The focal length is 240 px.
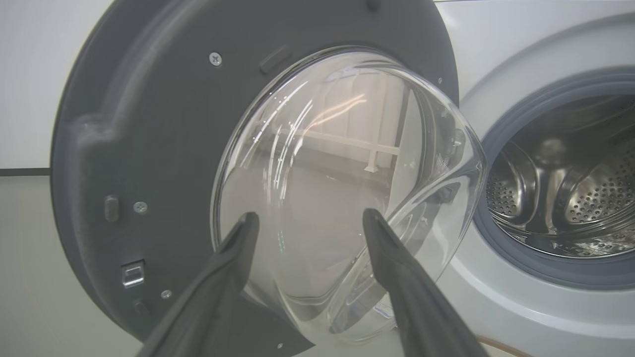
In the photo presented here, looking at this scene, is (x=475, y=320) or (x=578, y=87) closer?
(x=578, y=87)

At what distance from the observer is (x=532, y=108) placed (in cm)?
35.8

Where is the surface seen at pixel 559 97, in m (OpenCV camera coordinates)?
(0.347, -0.134, 0.335)

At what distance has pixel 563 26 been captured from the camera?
29.9 centimetres

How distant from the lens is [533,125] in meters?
0.37

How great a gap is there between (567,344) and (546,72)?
464mm

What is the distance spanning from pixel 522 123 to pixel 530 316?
0.35m

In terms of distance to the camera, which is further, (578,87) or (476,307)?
(476,307)

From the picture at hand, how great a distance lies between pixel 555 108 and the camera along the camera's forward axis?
340mm

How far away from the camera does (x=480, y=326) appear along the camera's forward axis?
1.616 ft

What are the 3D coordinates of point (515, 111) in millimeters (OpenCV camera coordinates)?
(309, -123, 372)

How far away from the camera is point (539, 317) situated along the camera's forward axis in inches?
16.89

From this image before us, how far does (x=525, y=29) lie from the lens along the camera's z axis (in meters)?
0.32

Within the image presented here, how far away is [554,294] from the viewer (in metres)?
0.41

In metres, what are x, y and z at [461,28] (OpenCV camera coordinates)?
(0.220, -0.249, 0.363)

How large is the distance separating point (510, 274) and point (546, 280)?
53mm

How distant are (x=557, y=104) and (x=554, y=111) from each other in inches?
0.39

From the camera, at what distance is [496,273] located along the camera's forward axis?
461mm

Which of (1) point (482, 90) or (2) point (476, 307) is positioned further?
(2) point (476, 307)

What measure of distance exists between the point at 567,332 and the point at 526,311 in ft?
0.22
